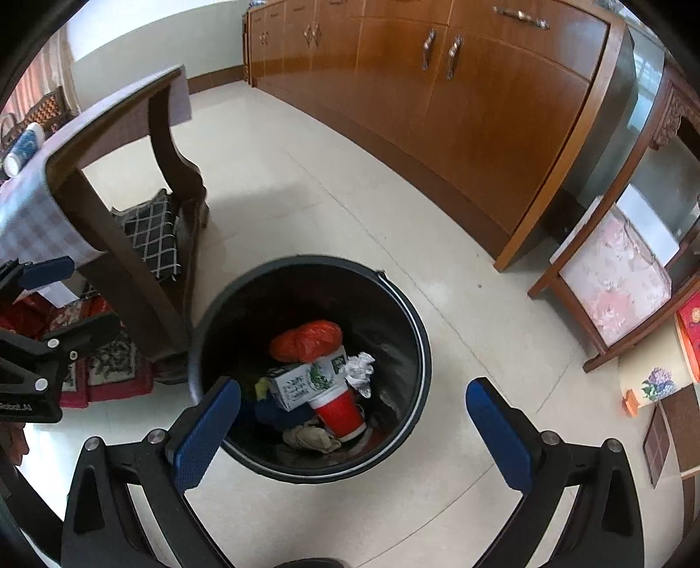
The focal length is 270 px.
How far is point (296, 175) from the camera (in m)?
0.799
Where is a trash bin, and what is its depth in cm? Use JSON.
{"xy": [283, 294], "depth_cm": 33.5}
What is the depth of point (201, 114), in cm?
121.3
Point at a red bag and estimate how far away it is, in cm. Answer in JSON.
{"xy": [314, 340], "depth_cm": 36.0}
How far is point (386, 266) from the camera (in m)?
0.620
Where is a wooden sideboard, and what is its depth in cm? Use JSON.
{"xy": [480, 99], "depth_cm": 44.1}
